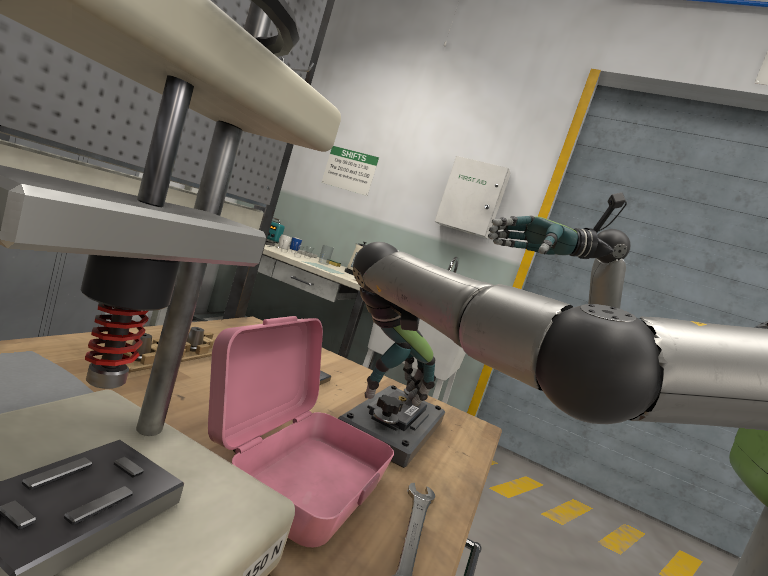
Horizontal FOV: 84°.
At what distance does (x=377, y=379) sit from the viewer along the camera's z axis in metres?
0.659

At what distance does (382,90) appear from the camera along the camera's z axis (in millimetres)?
3204

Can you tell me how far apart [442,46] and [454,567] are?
3.290m

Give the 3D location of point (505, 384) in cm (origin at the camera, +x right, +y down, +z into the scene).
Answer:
(87.9, 69.8, 308.1)

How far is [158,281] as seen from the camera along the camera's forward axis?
0.272 meters

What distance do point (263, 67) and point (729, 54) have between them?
3214mm

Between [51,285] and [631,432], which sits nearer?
[51,285]

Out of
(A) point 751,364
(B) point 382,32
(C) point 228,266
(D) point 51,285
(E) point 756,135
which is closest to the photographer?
(A) point 751,364

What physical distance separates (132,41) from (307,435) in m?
0.543

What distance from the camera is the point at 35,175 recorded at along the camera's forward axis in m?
0.234

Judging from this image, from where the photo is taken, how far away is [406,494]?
585 millimetres

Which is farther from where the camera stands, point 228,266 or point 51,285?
point 228,266

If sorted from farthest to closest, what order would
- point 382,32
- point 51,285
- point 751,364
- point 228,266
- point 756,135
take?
point 228,266 > point 382,32 > point 756,135 > point 51,285 > point 751,364

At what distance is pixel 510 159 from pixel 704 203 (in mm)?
1212

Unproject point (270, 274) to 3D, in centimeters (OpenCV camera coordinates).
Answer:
(-75.9, -9.0, 284.6)

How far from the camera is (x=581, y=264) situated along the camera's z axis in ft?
9.518

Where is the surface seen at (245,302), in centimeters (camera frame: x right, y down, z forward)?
(-37.4, 3.9, 115.0)

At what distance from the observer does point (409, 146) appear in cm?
312.7

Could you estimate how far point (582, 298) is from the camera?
2.899 meters

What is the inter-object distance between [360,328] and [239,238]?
297.0 centimetres

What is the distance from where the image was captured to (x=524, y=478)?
2.747m

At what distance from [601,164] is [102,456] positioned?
3178mm

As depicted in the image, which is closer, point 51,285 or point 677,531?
point 51,285
